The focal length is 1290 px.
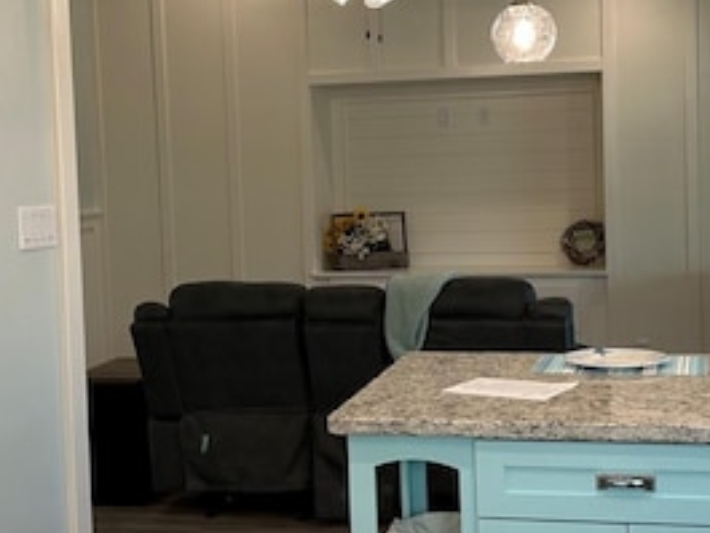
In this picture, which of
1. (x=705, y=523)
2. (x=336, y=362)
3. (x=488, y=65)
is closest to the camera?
(x=705, y=523)

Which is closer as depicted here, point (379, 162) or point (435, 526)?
point (435, 526)

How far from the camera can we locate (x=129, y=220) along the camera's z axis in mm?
7727

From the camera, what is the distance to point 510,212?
7.61 metres

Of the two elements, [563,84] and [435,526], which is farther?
[563,84]

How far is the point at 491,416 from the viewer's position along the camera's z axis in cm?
273

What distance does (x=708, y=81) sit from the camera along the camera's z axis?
7070 mm

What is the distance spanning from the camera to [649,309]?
7.26m

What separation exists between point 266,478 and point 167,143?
3.03 m

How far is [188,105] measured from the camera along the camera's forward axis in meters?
7.62

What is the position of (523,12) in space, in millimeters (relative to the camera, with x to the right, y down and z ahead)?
(424, -639, 3234)

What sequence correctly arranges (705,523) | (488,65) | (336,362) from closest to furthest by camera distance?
(705,523)
(336,362)
(488,65)

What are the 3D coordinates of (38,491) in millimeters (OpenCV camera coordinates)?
(-860, 612, 3542)

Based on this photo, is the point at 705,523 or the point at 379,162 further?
the point at 379,162

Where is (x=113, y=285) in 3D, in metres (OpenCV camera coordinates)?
(-1.44, 0.11, 7.75)

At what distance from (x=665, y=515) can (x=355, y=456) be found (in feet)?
2.17

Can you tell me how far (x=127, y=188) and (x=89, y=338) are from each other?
93cm

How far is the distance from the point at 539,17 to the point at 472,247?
4447 millimetres

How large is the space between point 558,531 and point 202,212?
521 centimetres

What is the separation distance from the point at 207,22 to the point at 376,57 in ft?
3.33

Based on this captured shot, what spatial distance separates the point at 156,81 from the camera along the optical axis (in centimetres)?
764

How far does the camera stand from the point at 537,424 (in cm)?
267

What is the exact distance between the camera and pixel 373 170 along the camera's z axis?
7.75 metres
